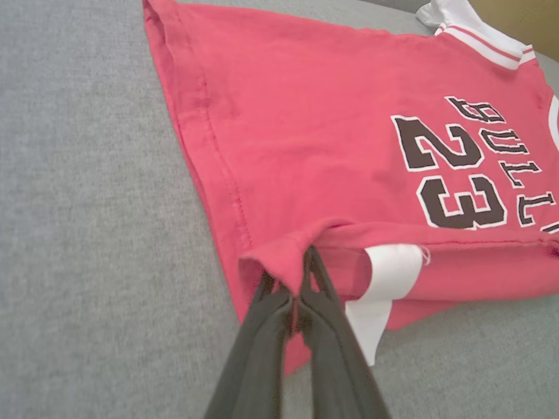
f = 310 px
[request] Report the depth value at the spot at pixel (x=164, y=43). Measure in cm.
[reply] Around 18.9 centimeters.
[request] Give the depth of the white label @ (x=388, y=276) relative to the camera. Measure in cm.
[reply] Around 12.4 centimeters.
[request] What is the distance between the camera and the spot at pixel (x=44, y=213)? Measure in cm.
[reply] Around 13.2 centimeters.
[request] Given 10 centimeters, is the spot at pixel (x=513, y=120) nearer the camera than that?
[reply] No.
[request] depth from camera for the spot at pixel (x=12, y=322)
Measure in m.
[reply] Around 0.113 meters.
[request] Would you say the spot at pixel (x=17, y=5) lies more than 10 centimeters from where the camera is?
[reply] Yes.
